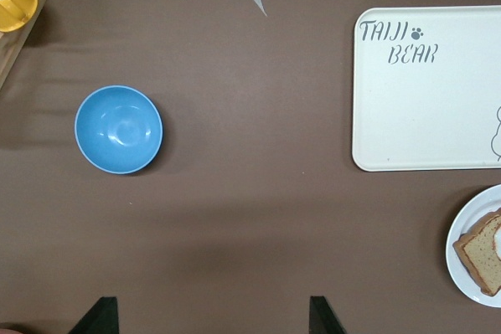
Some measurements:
pre-approach fingertip alignment for the blue bowl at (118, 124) (cm): left 18.2, then up 12.2
jaw tips to the blue bowl forward along the approach axis (cm): 37.9
